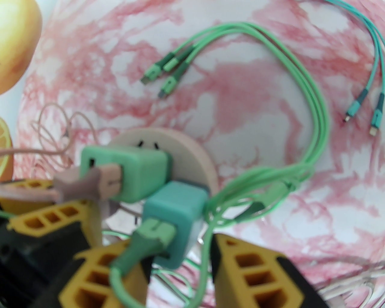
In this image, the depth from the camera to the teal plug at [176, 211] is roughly 3.5 in.
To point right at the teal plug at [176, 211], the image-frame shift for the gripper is up.
